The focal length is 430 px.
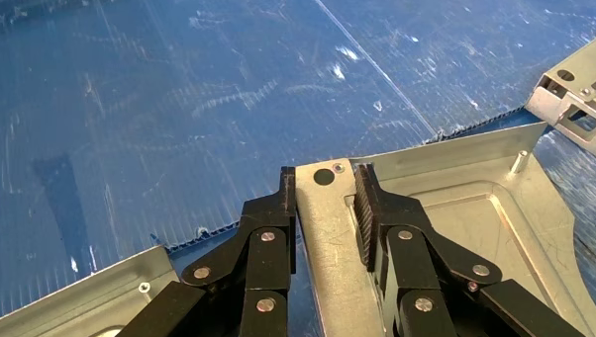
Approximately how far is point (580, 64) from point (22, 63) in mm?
304

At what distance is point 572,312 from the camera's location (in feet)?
0.52

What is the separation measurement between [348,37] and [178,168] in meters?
0.13

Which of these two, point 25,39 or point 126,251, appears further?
point 25,39

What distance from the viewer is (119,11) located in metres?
0.28

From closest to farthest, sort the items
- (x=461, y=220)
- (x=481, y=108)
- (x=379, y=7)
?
(x=461, y=220) < (x=481, y=108) < (x=379, y=7)

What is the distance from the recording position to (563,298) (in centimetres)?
16.3

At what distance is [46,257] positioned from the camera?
17.9 centimetres

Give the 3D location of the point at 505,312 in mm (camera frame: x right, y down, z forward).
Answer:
(45, 32, 92)

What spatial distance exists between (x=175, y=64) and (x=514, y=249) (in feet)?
0.66

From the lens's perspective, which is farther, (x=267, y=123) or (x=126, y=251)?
(x=267, y=123)

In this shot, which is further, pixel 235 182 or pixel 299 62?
pixel 299 62

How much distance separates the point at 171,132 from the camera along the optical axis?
0.719ft

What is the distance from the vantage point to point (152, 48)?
0.26m

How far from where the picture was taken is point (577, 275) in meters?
0.17

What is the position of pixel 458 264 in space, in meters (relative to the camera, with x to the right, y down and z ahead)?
(0.042, 0.025, 0.110)

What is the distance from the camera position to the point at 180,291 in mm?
100

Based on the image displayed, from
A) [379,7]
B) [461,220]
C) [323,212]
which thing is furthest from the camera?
[379,7]

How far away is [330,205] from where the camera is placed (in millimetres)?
157

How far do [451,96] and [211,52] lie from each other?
13.9 centimetres

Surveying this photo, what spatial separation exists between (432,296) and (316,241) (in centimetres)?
5.8

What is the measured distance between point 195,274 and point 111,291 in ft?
0.22

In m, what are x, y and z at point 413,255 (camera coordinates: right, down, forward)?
(0.030, 0.023, 0.111)
